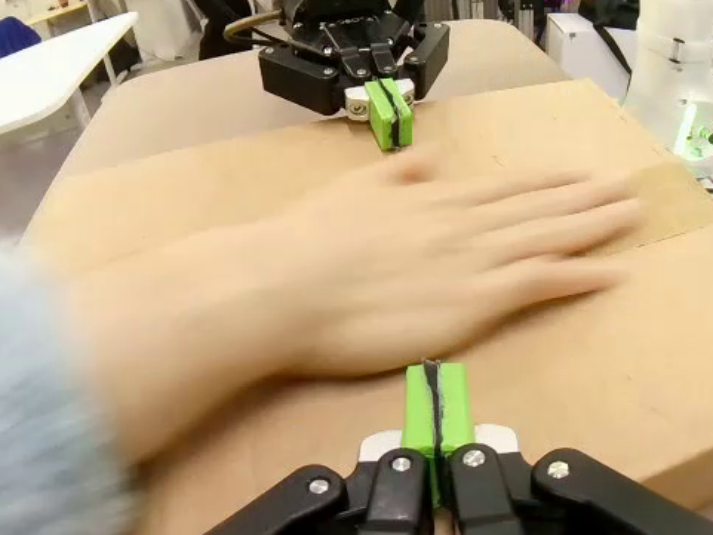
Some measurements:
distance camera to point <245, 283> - 17.0 cm
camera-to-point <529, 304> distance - 19.2 cm
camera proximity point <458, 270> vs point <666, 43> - point <458, 270>
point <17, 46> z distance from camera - 261.3 cm
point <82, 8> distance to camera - 312.2 cm
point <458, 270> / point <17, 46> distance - 347.6 cm
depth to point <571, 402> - 16.1 cm
